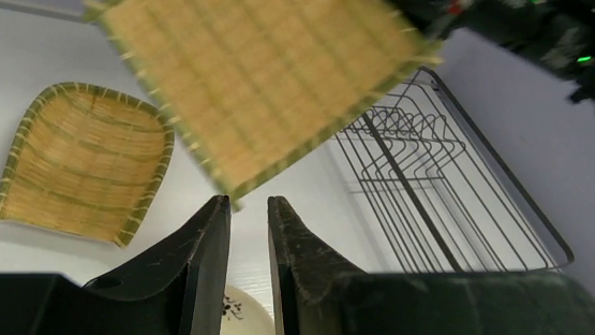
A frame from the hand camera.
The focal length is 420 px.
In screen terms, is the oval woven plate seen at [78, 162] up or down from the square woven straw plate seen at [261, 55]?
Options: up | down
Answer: down
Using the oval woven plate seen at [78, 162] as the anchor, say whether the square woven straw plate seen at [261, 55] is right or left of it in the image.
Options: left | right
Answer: right
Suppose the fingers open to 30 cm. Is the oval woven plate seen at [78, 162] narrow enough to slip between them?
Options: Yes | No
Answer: Yes
